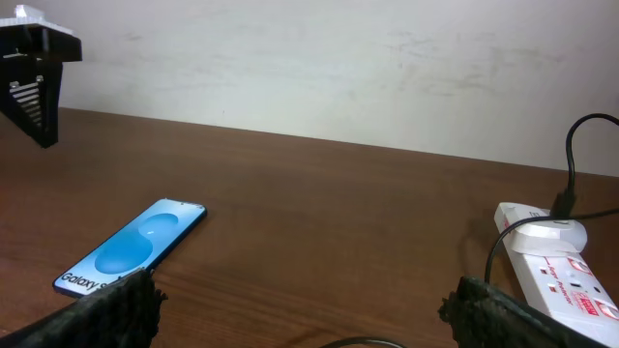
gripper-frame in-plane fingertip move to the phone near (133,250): 18.7 centimeters left / 14.4 centimeters down.
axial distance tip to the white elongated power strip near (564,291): 14.0 centimeters.
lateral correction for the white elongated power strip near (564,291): Right.
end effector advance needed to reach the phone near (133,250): 19.7 centimeters.
